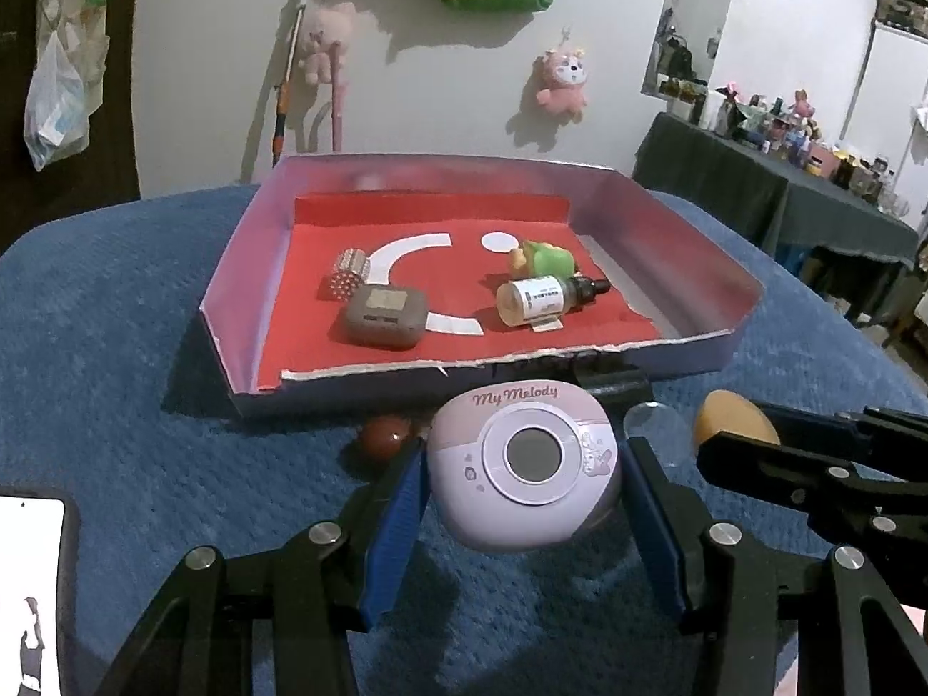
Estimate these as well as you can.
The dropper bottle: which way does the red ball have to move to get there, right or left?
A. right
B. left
A
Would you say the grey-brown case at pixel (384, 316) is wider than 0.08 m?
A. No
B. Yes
A
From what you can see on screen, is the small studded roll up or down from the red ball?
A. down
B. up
B
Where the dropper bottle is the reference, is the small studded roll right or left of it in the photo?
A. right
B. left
B
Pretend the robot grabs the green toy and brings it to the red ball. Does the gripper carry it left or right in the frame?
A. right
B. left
B
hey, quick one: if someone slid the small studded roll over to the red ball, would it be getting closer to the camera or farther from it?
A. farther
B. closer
B
